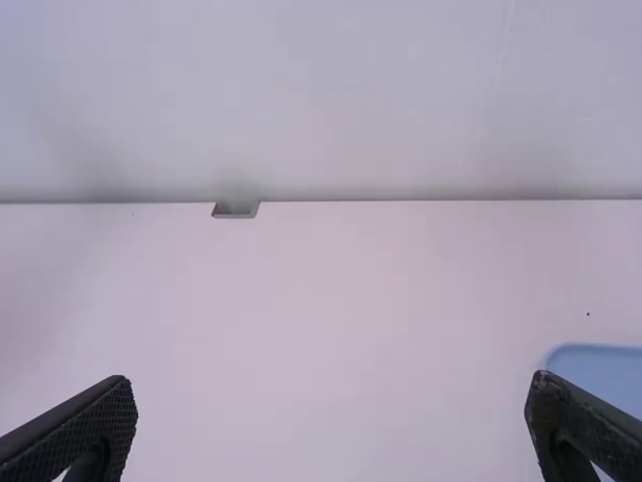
the point at (x=405, y=42) vs the point at (x=416, y=215) closest	The point at (x=405, y=42)
farther from camera (the point at (x=4, y=161) vs the point at (x=11, y=400))	The point at (x=4, y=161)
the point at (x=416, y=215) distance from the point at (x=452, y=73)	0.170 m
real distance the point at (x=405, y=42) to the point at (x=329, y=328)	0.300 m
camera range to the point at (x=419, y=452)	0.335 m
